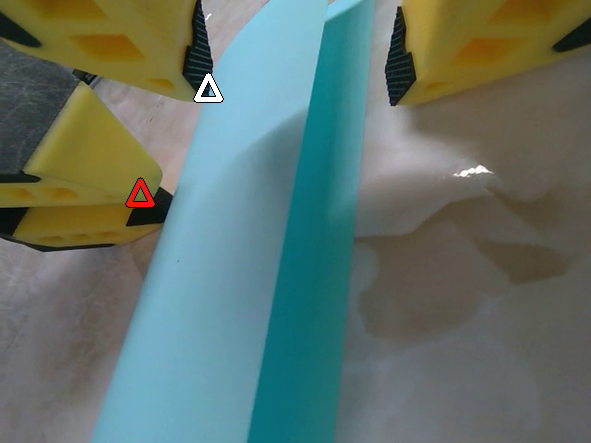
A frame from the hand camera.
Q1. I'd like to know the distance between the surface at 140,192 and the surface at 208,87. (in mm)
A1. About 57 millimetres.

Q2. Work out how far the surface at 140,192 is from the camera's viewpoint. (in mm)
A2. It's about 130 millimetres away.

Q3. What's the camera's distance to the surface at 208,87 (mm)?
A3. Maybe 91 millimetres.

